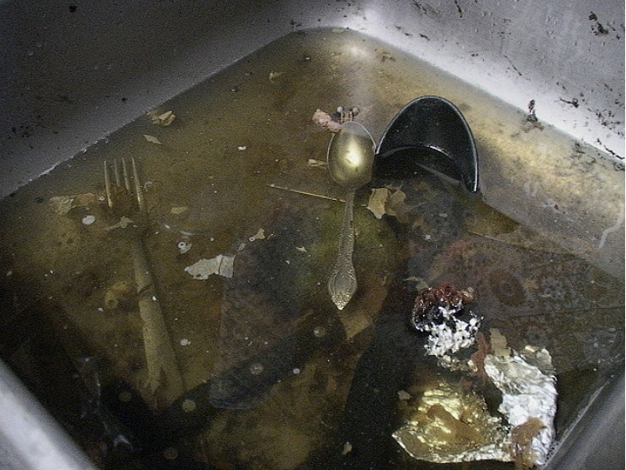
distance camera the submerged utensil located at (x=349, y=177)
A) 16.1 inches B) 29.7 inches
B) 29.7 inches
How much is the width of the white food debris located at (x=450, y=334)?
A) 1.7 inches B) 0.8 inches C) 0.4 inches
A) 1.7 inches
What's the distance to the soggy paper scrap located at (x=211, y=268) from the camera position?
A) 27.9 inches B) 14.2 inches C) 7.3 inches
A) 27.9 inches
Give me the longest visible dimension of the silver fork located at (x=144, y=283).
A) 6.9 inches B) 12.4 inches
A) 6.9 inches
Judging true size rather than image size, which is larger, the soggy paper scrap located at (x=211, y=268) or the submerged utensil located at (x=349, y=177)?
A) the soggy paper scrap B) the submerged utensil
B) the submerged utensil
